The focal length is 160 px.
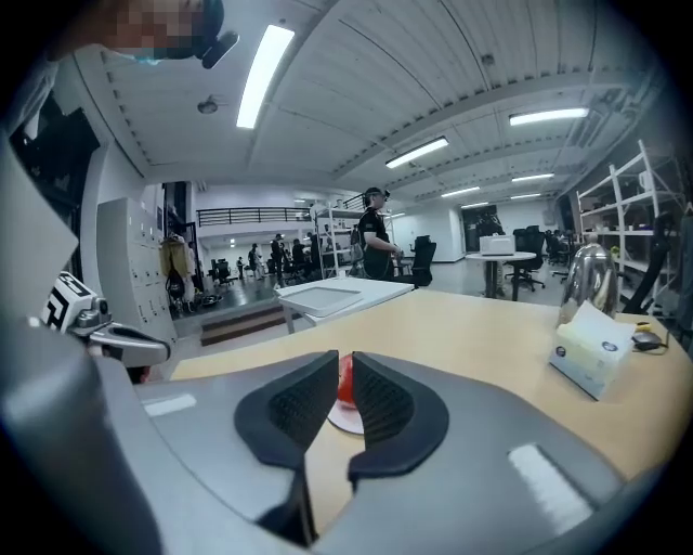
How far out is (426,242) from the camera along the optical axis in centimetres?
236.8

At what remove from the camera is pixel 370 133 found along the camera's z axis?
217.5cm

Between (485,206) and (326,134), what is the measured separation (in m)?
4.718

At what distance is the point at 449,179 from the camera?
151.26 inches

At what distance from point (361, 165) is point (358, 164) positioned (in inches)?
1.88

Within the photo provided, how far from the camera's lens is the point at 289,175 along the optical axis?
9.678 feet

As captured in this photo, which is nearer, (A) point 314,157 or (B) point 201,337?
(B) point 201,337

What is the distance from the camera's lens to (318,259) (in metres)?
3.764

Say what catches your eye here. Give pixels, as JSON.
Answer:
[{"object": "apple", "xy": [344, 379]}]

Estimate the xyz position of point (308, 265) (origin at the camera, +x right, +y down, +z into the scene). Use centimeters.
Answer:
(-101.9, -16.0, 408.7)

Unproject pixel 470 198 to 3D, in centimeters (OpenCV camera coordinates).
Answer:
(376.5, -223.1, 413.8)

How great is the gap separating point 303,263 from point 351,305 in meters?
3.737

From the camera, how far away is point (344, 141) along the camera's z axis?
2349mm

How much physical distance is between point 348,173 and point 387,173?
116.6 centimetres

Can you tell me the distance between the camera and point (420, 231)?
15.692ft

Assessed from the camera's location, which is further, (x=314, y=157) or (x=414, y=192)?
(x=414, y=192)

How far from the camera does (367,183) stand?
417.7 cm

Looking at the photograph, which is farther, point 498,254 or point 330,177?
point 330,177
